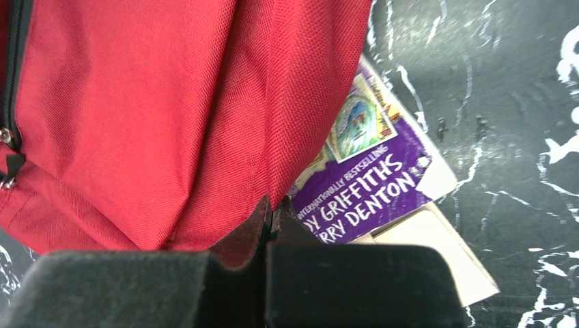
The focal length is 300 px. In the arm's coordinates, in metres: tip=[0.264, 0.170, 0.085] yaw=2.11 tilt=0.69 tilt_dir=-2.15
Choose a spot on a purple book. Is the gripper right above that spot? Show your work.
Purple book: at (379, 172)
Spot straight below the gripper: (302, 175)
Offset right in the picture ≈ 0.048 m
Offset up in the picture ≈ 0.008 m
Picture right, in the arm's axes = (cos(yaw), sin(yaw)) = (cos(2.11), sin(2.11)) = (-0.513, 0.858)
Picture up, in the arm's axes = (-sin(yaw), cos(yaw)) = (-0.858, -0.513)
Move = offset right * picture right + offset up * picture up = 0.048 * (-0.513, 0.858) + 0.008 * (-0.858, -0.513) = (-0.031, 0.037) m
Target = tip + move = (0.264, 0.170) + (-0.031, 0.037) = (0.233, 0.207) m
Distance to move = sqrt((-0.031)^2 + 0.037^2) = 0.048 m
Lined up (within 0.02 m)? 0.048 >= 0.02, so no
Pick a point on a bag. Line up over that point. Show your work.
Bag: at (173, 97)
Spot straight below the gripper: (302, 175)
Offset right in the picture ≈ -0.082 m
Offset up in the picture ≈ 0.049 m
Picture right, in the arm's axes = (cos(yaw), sin(yaw)) = (cos(2.11), sin(2.11)) = (-0.513, 0.858)
Picture up, in the arm's axes = (-sin(yaw), cos(yaw)) = (-0.858, -0.513)
Move = offset right * picture right + offset up * picture up = -0.082 * (-0.513, 0.858) + 0.049 * (-0.858, -0.513) = (0.000, -0.095) m
Target = tip + move = (0.264, 0.170) + (0.000, -0.095) = (0.264, 0.075) m
Distance to move = sqrt(0.000^2 + (-0.095)^2) = 0.095 m
Lined up to begin with (within 0.02 m)? 0.095 >= 0.02, so no
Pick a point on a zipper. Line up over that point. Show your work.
Zipper: at (18, 20)
Spot straight below the gripper: (302, 175)
Offset right in the picture ≈ -0.221 m
Offset up in the picture ≈ 0.104 m
Picture right, in the arm's axes = (cos(yaw), sin(yaw)) = (cos(2.11), sin(2.11)) = (-0.513, 0.858)
Picture up, in the arm's axes = (-sin(yaw), cos(yaw)) = (-0.858, -0.513)
Move = offset right * picture right + offset up * picture up = -0.221 * (-0.513, 0.858) + 0.104 * (-0.858, -0.513) = (0.024, -0.243) m
Target = tip + move = (0.264, 0.170) + (0.024, -0.243) = (0.288, -0.073) m
Distance to move = sqrt(0.024^2 + (-0.243)^2) = 0.244 m
Lined up to begin with (within 0.02 m)? 0.244 >= 0.02, so no
